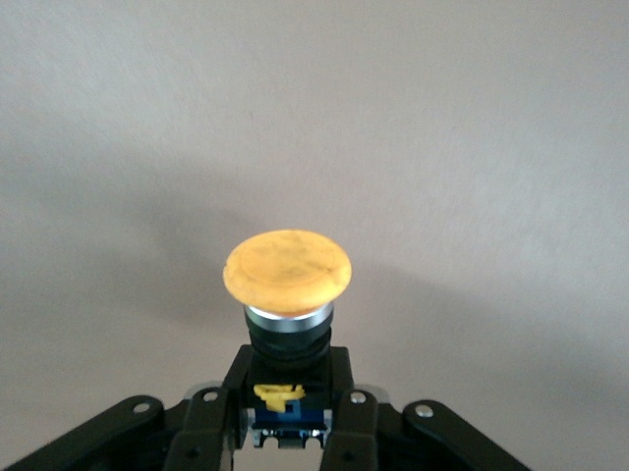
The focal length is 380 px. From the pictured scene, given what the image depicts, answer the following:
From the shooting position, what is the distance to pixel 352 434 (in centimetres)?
9.4

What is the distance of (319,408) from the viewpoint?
12.0 centimetres

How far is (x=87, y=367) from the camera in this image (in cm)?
25.7

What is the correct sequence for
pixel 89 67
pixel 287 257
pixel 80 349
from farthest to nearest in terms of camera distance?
pixel 80 349 → pixel 89 67 → pixel 287 257

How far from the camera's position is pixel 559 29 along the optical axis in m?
0.232

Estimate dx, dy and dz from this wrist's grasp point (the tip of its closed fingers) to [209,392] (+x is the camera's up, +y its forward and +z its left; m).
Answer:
(0.014, -0.045, 0.024)

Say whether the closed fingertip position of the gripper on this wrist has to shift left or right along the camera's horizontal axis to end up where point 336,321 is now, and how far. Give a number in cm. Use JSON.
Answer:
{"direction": "right", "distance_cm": 2.3}

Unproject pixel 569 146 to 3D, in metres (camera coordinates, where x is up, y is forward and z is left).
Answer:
(0.060, 0.241, -0.161)

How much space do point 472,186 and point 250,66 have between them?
6.26 inches

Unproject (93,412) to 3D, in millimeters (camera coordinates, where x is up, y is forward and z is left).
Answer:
(-120, 261, 155)

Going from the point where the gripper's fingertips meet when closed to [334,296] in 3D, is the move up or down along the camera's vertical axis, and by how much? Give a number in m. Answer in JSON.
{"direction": "up", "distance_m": 0.046}

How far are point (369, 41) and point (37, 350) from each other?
297 millimetres

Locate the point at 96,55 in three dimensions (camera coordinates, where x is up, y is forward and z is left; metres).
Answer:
(0.114, 0.232, 0.136)

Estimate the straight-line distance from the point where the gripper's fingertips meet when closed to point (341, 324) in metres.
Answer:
0.094

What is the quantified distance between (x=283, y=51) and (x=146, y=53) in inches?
3.31

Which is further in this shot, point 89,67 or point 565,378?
point 565,378

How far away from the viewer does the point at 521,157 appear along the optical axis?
242mm

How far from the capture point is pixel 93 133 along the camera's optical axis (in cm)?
23.8

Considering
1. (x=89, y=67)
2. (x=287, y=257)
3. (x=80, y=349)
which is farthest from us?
(x=80, y=349)

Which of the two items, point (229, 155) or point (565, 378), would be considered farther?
point (565, 378)

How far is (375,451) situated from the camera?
0.289 feet

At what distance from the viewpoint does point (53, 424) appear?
0.262 m

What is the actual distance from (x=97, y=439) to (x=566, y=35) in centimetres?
30.6

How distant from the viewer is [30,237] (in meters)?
0.246

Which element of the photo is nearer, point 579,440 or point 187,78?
point 187,78

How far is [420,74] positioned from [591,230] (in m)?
0.151

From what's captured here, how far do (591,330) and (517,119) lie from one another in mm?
151
